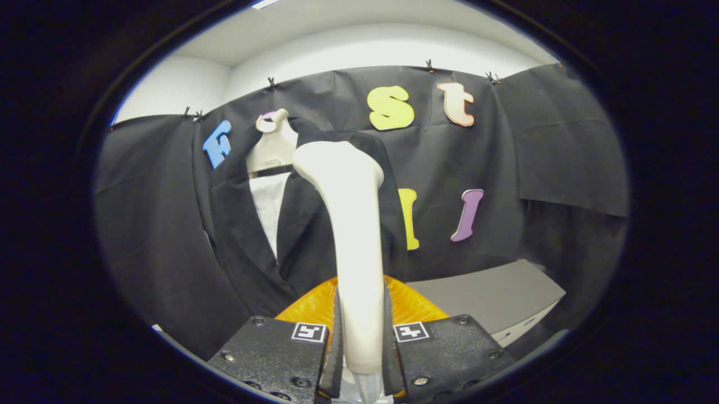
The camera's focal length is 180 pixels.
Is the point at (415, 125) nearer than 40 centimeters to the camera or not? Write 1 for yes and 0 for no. 0
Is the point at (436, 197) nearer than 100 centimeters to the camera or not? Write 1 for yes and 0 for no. 1
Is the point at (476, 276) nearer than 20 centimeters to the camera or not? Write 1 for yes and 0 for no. 0
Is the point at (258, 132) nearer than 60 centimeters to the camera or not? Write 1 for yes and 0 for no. 1
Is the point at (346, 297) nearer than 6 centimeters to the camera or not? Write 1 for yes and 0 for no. 0
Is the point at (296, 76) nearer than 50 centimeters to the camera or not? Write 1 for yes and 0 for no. 0
